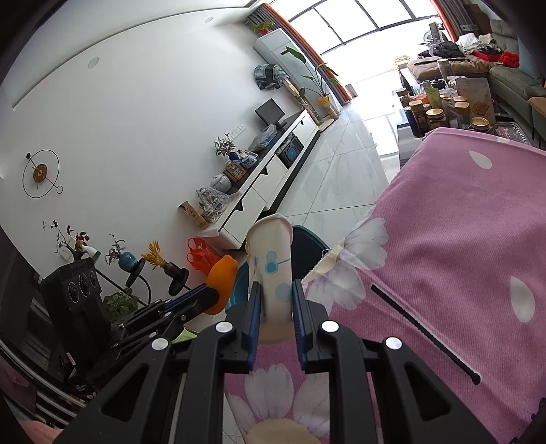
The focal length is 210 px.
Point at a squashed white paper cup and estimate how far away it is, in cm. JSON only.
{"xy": [271, 260], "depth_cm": 11.8}
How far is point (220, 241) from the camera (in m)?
1.613
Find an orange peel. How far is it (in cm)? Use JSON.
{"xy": [222, 283], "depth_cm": 20.5}
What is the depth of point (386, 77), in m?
2.509
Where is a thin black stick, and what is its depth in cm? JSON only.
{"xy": [426, 333], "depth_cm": 9.8}
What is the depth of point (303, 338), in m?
0.074
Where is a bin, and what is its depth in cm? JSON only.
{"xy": [307, 253], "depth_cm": 38.9}
